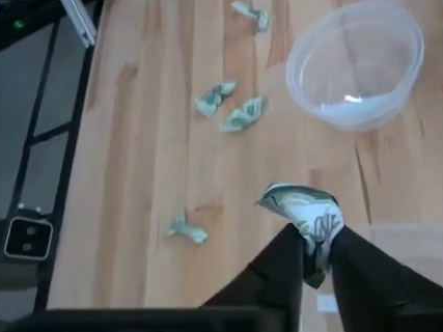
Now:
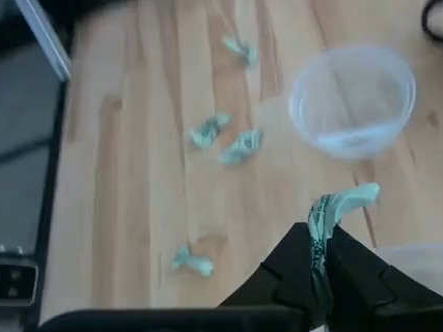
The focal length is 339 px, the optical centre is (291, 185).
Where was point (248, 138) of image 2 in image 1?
[251, 106]
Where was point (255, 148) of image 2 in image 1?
[257, 116]
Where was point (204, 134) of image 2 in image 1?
[209, 102]
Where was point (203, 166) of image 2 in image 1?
[206, 134]
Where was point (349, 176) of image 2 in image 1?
[350, 149]
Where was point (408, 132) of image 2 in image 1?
[419, 102]
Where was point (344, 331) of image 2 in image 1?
on the gripper
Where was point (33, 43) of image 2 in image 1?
[63, 13]
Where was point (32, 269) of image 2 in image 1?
[47, 226]
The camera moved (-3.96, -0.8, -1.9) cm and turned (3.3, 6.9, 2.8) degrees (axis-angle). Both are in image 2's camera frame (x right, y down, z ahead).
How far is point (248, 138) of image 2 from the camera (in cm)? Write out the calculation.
Same point in image 1: (251, 106)
Lens distortion: small
With the camera's turn undone = (251, 106) rotated by (-3.3, -6.9, -2.8) degrees = (206, 128)
Disparity in x = 206 − 248 = -42 px
Pixels from centre = 206 − 291 = -85 px
Depth = (focal length × move right − pixels from centre × move ahead) / disparity = (339 × (-3.96) − (-85) × (-1.9)) / (-42) = (-1342.44 − 161.5) / (-42) = -1503.94 / (-42) = 35.8 cm
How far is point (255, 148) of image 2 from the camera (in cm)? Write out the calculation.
Same point in image 1: (257, 116)
Lens distortion: small
With the camera's turn undone = (257, 116) rotated by (-3.3, -6.9, -2.8) degrees = (213, 138)
Disparity in x = 213 − 255 = -42 px
Pixels from centre = 213 − 291 = -78 px
Depth = (focal length × move right − pixels from centre × move ahead) / disparity = (339 × (-3.96) − (-78) × (-1.9)) / (-42) = (-1342.44 − 148.2) / (-42) = -1490.64 / (-42) = 35.5 cm
